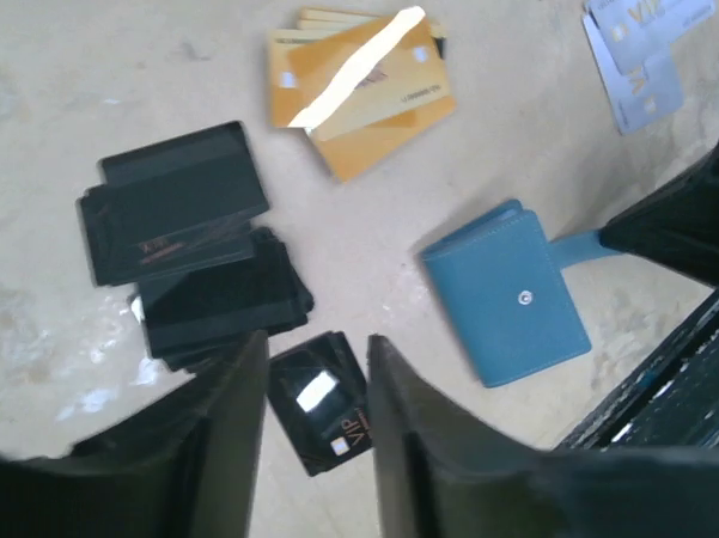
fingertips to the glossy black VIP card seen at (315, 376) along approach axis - 3.4 inches
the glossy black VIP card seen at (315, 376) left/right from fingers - left 0.4 inches
